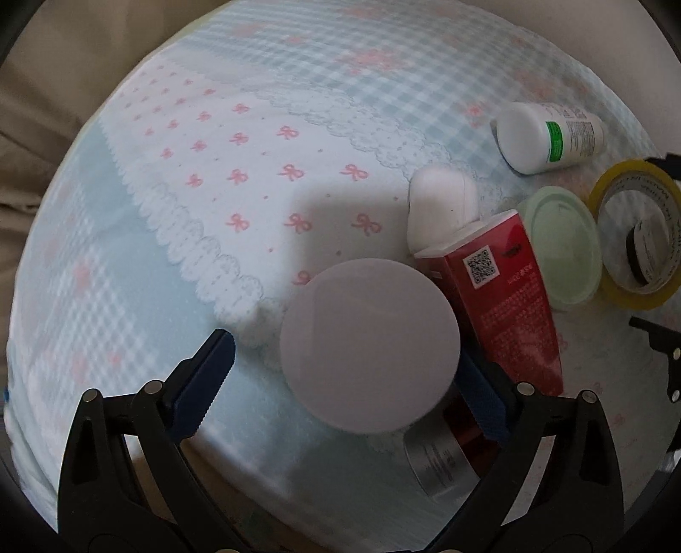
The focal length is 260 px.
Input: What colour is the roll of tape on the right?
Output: The roll of tape is yellow.
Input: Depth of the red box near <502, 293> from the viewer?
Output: 8.6 centimeters
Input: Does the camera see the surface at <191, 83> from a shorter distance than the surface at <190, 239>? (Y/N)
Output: N
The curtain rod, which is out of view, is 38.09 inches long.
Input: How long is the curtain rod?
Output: 38.09 inches
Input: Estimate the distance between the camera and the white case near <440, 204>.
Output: 10.7 centimeters
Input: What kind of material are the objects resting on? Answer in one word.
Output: Fabric
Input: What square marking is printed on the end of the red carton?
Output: It has a black-and-white QR code printed on it.
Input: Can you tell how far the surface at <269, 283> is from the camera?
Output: 11.1 centimeters
